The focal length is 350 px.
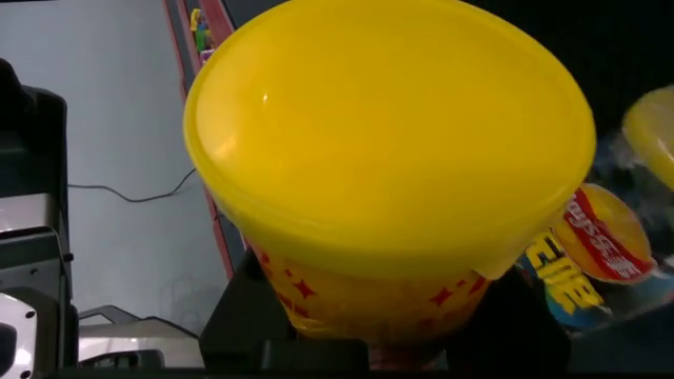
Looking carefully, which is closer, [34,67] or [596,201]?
[596,201]

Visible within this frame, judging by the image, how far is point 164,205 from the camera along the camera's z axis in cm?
125.7

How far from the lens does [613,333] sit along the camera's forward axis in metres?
0.290

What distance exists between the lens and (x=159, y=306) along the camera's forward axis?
108.2 cm

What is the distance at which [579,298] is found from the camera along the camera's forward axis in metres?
0.154

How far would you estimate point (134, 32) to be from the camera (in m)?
1.706

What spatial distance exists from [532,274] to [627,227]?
0.056m

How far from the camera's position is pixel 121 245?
116.7 cm

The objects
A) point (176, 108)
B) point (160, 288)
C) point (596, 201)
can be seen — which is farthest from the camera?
point (176, 108)

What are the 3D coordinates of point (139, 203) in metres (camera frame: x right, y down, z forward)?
(-0.708, 0.049, 1.249)

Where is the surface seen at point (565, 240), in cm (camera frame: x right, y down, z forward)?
(10.1, 2.2, 15.3)

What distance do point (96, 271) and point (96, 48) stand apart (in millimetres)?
1112

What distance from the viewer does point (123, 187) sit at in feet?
4.173

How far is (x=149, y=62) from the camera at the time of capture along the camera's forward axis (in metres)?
1.612

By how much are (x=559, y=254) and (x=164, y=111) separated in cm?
160.1

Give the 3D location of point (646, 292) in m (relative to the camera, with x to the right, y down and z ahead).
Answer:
(0.117, 0.038, 0.131)

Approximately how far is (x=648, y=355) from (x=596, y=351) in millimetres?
45

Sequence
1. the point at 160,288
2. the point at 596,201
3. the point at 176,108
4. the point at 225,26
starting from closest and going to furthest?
the point at 596,201
the point at 225,26
the point at 160,288
the point at 176,108

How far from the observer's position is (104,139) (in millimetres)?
1370

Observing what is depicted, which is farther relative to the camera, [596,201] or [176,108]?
[176,108]

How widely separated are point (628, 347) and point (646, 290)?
0.709 ft

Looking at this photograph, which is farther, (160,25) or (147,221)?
(160,25)

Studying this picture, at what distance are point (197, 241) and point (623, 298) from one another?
122.5 centimetres
